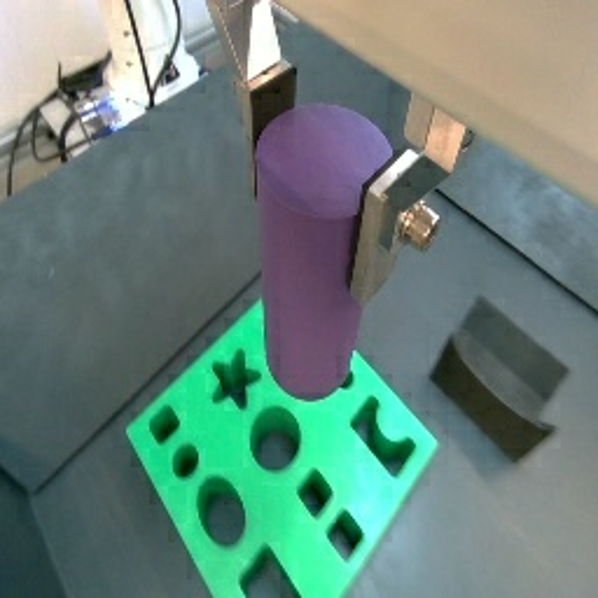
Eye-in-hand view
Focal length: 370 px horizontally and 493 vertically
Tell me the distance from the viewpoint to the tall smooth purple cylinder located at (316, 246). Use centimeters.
12.2
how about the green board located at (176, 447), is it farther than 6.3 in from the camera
Yep
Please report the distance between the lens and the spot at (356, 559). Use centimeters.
32.7
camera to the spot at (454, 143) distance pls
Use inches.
3.8
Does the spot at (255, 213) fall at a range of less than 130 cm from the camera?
Yep
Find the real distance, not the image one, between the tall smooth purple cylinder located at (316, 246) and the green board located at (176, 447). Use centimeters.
30.5
